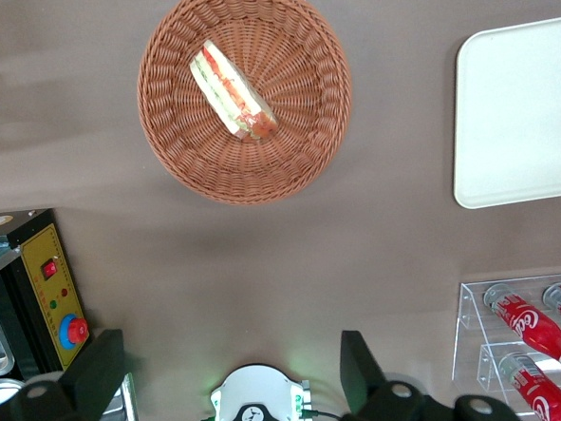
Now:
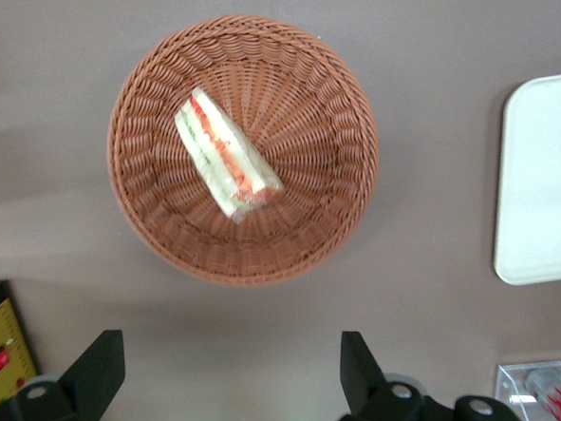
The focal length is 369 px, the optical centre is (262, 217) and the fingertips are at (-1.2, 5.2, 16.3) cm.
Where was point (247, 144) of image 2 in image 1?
[247, 82]
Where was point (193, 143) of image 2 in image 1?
[205, 82]
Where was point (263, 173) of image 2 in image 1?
[261, 107]
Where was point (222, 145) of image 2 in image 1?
[228, 82]
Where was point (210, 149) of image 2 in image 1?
[218, 86]
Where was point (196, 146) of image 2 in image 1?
[208, 85]
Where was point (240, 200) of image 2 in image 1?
[242, 121]
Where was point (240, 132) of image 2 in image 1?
[242, 75]
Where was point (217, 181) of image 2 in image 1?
[225, 108]
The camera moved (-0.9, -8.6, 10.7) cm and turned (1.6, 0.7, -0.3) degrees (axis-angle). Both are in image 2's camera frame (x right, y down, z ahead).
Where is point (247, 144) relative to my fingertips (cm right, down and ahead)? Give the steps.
Same point in image 1: (247, 82)
Lens distortion: small
Without the rotation = (247, 82) rotated by (-1.6, -0.7, 0.3) degrees = (243, 93)
Parallax in y = 93 - 144 = -51 px
Pixels from centre = 93 - 217 = -124 px
Depth = (focal length * move down - pixels from centre * move ahead) / parallax = (369 * (-8.6) - (-124) * 10.7) / (-51) = (-3173.4 - (-1326.8)) / (-51) = -1846.6 / (-51) = 36.2 cm
Right of the camera = (x - centre x) * depth / focal length = (247 - 262) * 36.2 / 369 = -1.5 cm
Down from the camera = (y - centre y) * depth / focal length = (144 - 217) * 36.2 / 369 = -7.2 cm
From the fingertips = (right, down, depth) - fingertips = (-1.5, -7.2, 36.2) - (-1.2, 5.2, 16.3) = (-0.3, -12.4, 19.9) cm
Between the fingers? no
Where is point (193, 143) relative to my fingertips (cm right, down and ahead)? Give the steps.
Same point in image 1: (205, 82)
Lens distortion: small
Without the rotation = (205, 82) rotated by (-1.6, -0.7, 0.3) degrees = (202, 93)
Parallax in y = 93 - 143 = -50 px
Pixels from centre = 93 - 217 = -124 px
Depth = (focal length * move down - pixels from centre * move ahead) / parallax = (369 * (-8.6) - (-124) * 10.7) / (-50) = (-3173.4 - (-1326.8)) / (-50) = -1846.6 / (-50) = 36.9 cm
Right of the camera ~ -7.0 cm
Down from the camera ~ -7.5 cm
From the fingertips = (right, down, depth) - fingertips = (-7.0, -7.5, 36.9) - (-1.2, 5.2, 16.3) = (-5.8, -12.7, 20.6) cm
Between the fingers? no
